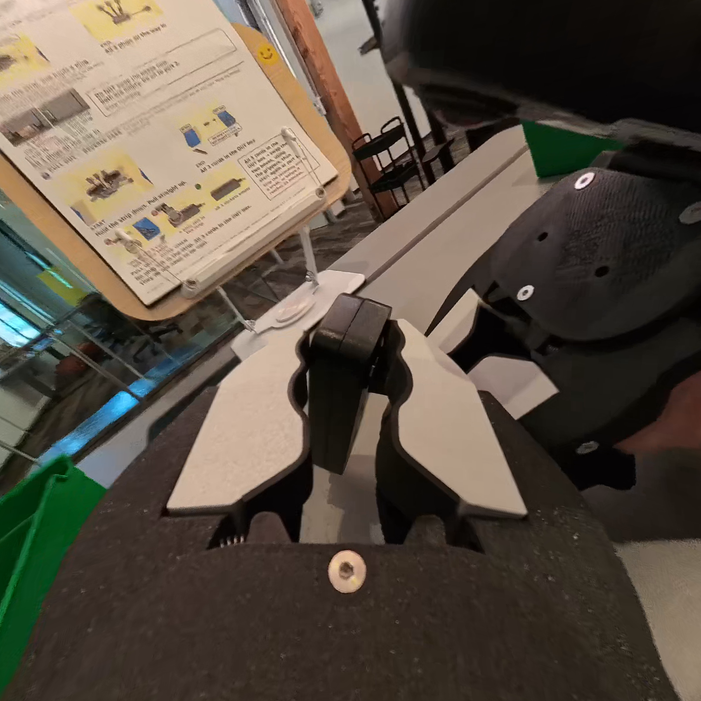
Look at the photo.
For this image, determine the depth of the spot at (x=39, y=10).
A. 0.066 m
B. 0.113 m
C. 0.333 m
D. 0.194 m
C
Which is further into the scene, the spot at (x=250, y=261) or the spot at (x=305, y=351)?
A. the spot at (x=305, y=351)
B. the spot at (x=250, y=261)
B
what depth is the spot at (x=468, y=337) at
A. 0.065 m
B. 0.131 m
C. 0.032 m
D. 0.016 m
B
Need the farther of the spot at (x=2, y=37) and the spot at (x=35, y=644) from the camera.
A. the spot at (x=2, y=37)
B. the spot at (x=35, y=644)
A
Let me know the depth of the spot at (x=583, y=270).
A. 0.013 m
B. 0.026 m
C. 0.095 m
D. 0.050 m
C
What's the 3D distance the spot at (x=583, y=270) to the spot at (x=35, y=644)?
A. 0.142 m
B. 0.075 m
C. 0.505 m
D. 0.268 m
A
